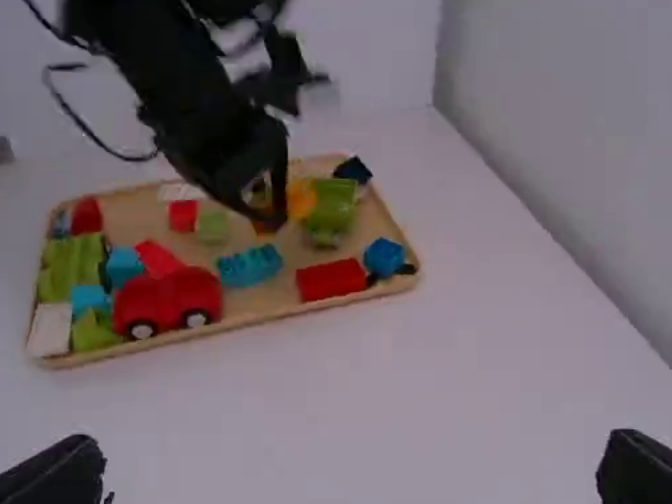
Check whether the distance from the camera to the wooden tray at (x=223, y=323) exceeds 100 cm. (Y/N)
N
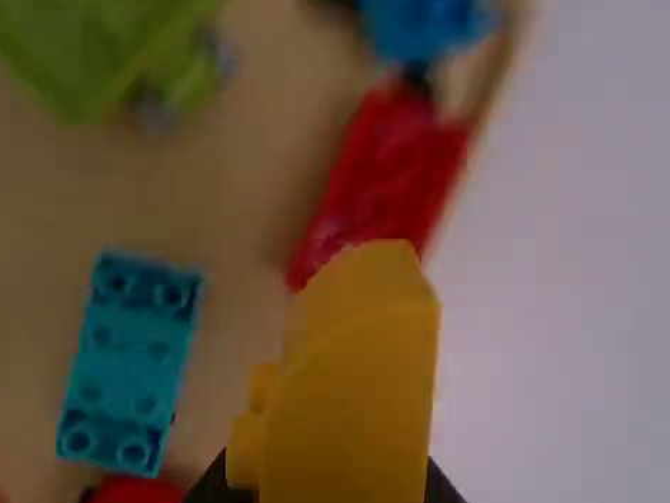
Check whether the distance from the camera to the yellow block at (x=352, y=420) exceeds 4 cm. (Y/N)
Y
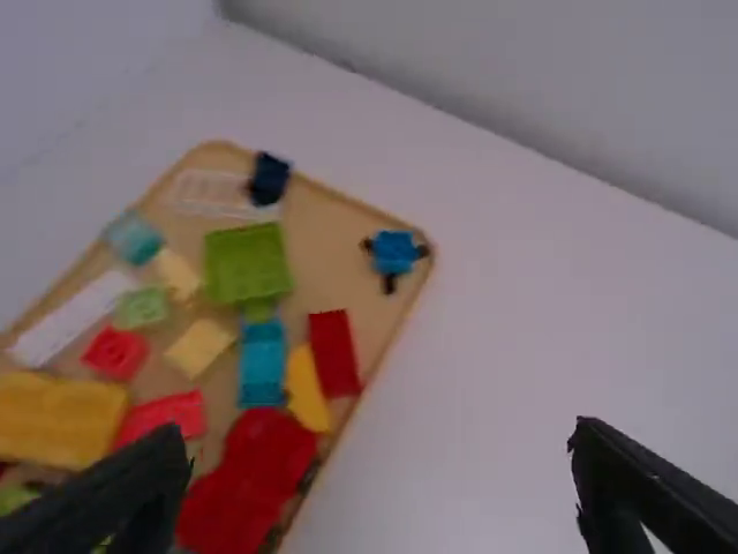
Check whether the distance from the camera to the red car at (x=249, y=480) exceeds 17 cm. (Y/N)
Y
